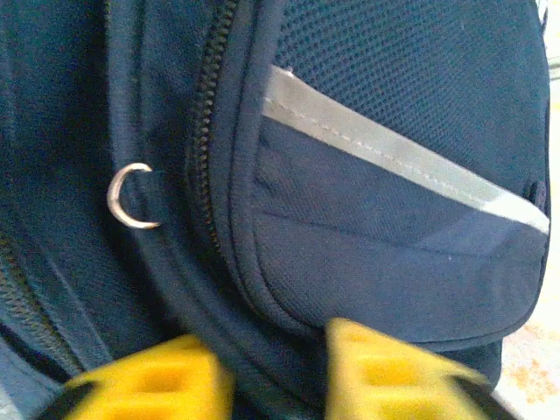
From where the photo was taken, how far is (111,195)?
7.1 centimetres

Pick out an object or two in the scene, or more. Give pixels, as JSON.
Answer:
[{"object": "small ring", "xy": [115, 199]}]

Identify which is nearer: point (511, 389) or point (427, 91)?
point (427, 91)

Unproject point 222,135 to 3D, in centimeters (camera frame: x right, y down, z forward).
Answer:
(-1.1, -1.6, 7.2)

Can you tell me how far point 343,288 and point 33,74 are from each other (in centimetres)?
9.0

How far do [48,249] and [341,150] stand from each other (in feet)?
0.25

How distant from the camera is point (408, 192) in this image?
0.379ft

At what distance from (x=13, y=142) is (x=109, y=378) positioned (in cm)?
5.1

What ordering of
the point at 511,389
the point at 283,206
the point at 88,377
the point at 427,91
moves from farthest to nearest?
1. the point at 511,389
2. the point at 427,91
3. the point at 283,206
4. the point at 88,377

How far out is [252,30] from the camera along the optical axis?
69mm

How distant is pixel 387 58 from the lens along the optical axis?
0.10 m

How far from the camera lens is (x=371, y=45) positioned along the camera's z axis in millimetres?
92

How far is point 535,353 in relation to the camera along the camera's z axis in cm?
50.2

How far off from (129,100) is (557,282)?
0.63m

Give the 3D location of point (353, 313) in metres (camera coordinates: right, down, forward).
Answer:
(0.023, 0.030, 0.101)

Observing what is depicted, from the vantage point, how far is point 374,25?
9.1 cm

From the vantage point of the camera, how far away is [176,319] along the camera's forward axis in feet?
0.28

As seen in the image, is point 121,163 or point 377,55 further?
point 377,55
